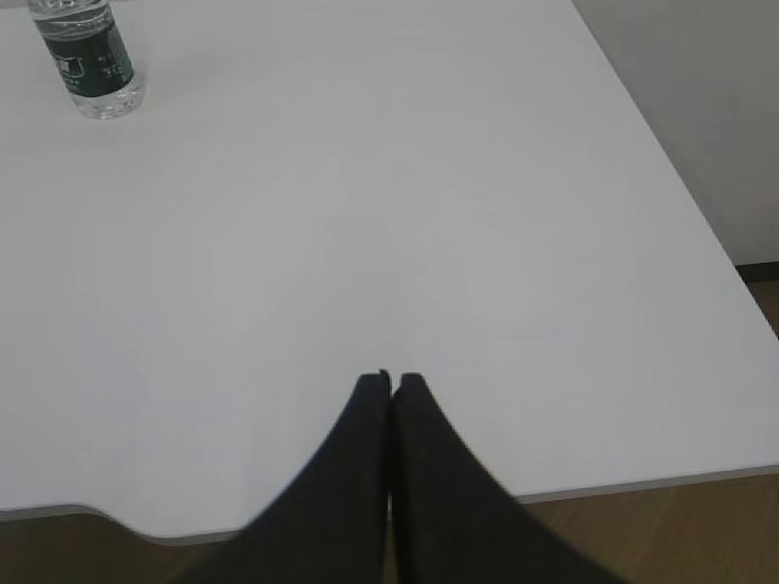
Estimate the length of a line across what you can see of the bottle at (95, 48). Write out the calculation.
True size ≈ 5.7 cm
Endpoints: (56, 65), (120, 38)
Size in pixels = √((120 − 56)² + (65 − 38)²) = 69 px
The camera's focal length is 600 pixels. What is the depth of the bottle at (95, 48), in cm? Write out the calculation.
Depth = focal length × true size / size in pixels = 600 × 5.7 / 69 = 49.6 cm
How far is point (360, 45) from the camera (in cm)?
62.1
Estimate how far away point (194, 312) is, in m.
0.413
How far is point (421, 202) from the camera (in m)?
0.478
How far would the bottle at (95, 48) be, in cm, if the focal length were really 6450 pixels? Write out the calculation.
Depth = focal length × true size / size in pixels = 6450 × 5.7 / 69 = 532.8 cm
